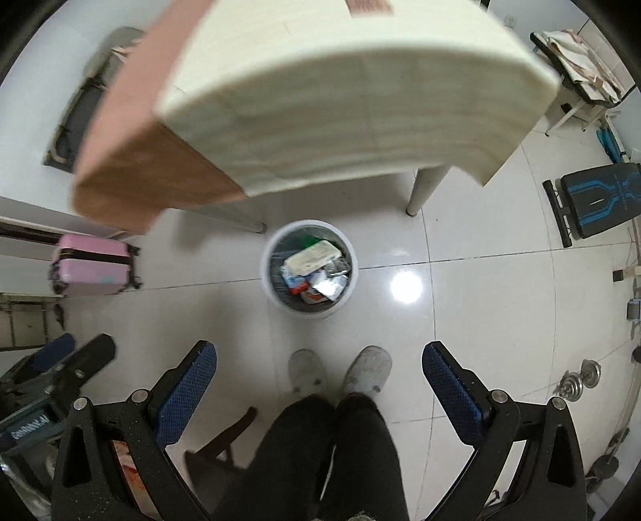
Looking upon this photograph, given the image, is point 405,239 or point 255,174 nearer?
point 255,174

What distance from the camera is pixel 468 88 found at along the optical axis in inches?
6.74

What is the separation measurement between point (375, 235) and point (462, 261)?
0.322 m

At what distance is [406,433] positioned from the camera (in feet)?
2.447

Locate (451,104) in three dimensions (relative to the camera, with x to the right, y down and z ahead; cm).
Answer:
(15.2, -19.1, 20.3)

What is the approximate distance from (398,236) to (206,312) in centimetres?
79.9

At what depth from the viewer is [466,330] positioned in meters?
0.731

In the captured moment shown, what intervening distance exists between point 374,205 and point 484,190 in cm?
44.5

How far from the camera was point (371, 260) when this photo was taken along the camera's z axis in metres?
0.818

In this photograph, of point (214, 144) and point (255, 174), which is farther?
point (255, 174)

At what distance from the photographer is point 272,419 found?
857 mm

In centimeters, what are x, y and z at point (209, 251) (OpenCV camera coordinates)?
(-45.1, -8.9, 95.8)

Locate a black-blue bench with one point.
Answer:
(601, 200)

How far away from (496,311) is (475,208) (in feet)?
1.248

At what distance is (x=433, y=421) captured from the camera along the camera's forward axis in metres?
0.728

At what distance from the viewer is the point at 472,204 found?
750 millimetres

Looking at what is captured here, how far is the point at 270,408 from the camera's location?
33.92 inches

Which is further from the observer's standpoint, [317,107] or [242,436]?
[242,436]
